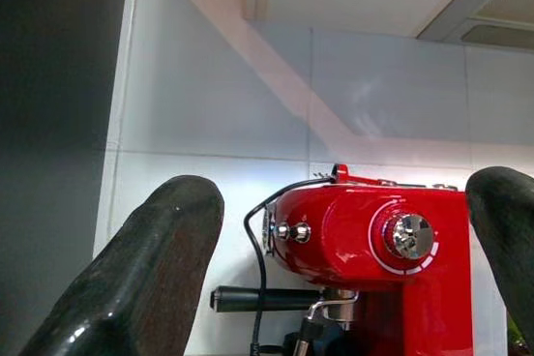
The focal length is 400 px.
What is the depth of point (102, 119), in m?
0.51
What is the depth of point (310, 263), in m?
0.40
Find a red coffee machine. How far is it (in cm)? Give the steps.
Location: (384, 245)
Edges: (297, 272), (470, 272)
Size in the image = 470 − 297 = 173 px
Actual size ≈ 18.0 cm
Depth = focal length × actual size / size in the image = 400 × 18.0 / 173 = 41.6 cm
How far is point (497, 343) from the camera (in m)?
0.41
